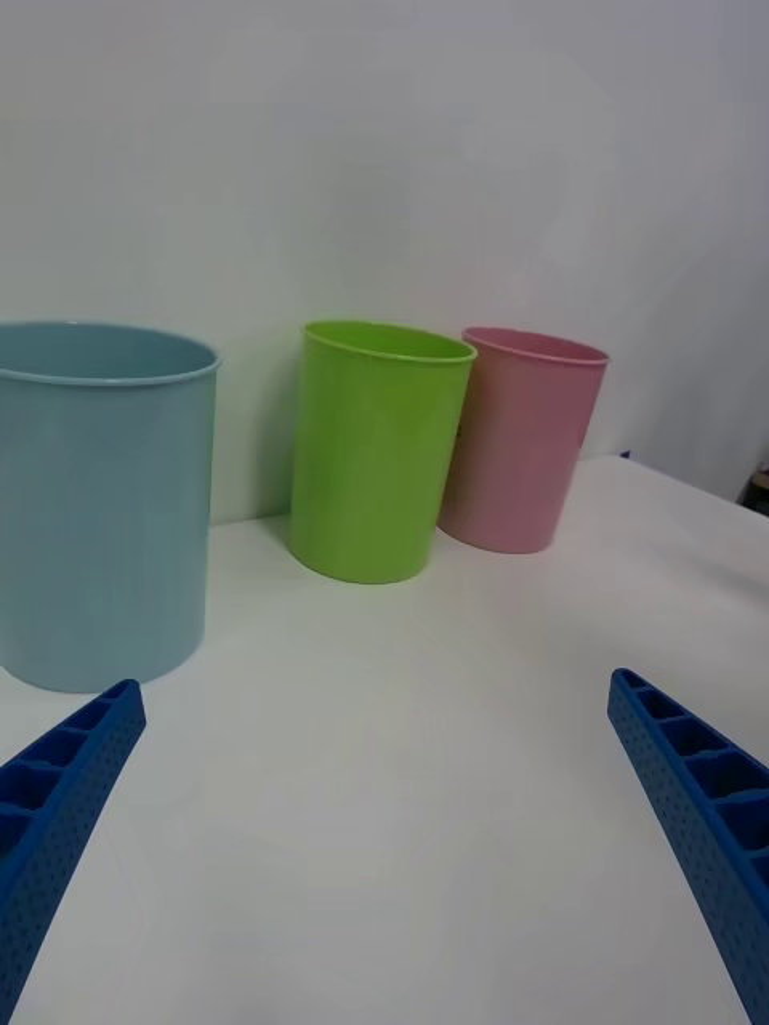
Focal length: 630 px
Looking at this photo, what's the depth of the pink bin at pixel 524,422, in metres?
0.613m, roughly.
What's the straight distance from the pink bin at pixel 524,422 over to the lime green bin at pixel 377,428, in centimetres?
I'd say 17.2cm.
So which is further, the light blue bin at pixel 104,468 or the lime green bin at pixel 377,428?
The lime green bin is more distant.
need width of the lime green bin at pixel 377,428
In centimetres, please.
I'd estimate 13.8cm.
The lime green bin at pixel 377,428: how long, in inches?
Approximately 10.1in.
